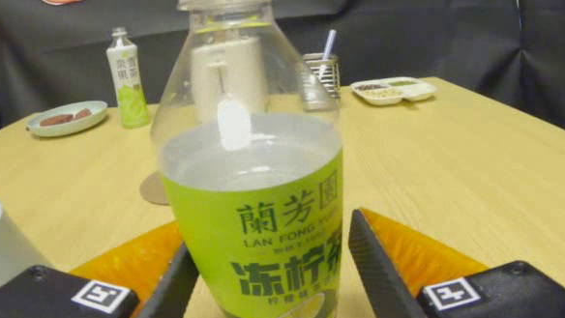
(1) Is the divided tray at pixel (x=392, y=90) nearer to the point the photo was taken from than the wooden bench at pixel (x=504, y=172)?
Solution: No
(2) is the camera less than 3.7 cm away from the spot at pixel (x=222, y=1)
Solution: No
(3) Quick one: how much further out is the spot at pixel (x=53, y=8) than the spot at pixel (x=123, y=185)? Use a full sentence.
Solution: The spot at pixel (x=53, y=8) is farther from the camera than the spot at pixel (x=123, y=185) by 27.9 cm.
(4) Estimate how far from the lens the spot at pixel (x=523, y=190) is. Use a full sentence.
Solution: Seen from the camera, the spot at pixel (x=523, y=190) lies at a depth of 23.9 cm.
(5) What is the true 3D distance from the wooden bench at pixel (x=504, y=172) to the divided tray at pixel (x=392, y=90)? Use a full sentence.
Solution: Going straight from the wooden bench at pixel (x=504, y=172) to the divided tray at pixel (x=392, y=90) covers 35.2 cm.
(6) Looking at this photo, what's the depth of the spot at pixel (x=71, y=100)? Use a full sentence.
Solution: In camera coordinates, the spot at pixel (x=71, y=100) has a depth of 77.3 cm.
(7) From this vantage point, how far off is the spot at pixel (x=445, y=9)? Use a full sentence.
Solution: The camera sees the spot at pixel (x=445, y=9) at a depth of 67.6 cm.
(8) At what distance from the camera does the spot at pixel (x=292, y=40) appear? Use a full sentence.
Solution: In camera coordinates, the spot at pixel (x=292, y=40) has a depth of 75.2 cm.
